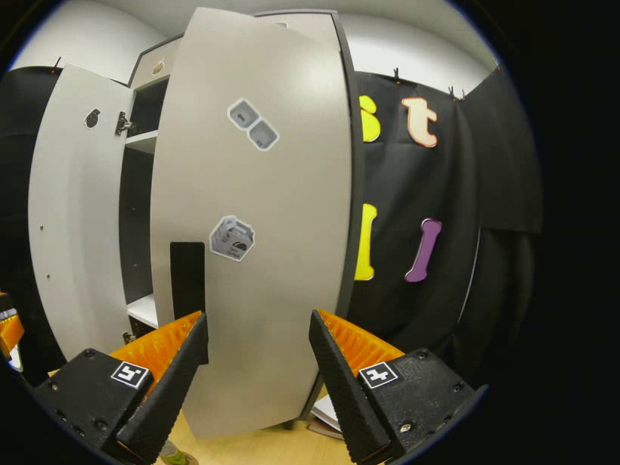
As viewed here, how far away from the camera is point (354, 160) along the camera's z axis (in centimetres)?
27.8

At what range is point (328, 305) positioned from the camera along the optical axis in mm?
290

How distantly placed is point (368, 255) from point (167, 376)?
86.4 centimetres

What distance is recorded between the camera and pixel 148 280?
47.5 cm

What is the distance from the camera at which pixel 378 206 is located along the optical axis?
856mm

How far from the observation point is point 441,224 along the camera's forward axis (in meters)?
0.859

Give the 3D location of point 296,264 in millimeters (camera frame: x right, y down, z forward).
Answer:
(-16, 43, 271)

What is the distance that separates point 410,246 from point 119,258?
0.978 meters

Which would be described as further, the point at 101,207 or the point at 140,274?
the point at 140,274

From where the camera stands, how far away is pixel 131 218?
16.36 inches

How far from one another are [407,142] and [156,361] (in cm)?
103.5

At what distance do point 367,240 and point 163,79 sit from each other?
88.2 centimetres

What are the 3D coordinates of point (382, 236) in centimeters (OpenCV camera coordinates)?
(28.9, 1.5, 86.8)

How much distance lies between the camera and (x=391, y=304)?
90.1 cm

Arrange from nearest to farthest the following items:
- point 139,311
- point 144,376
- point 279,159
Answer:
point 144,376 → point 279,159 → point 139,311

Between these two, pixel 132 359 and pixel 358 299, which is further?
pixel 358 299

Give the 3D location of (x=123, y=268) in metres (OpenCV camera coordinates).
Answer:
(-0.422, 0.097, 0.391)

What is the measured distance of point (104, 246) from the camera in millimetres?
333

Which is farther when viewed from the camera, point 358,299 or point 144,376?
point 358,299

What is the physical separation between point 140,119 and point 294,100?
436 mm

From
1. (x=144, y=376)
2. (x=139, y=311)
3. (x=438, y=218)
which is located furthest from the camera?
(x=438, y=218)

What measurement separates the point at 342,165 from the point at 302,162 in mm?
52

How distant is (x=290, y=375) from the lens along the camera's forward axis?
0.295m
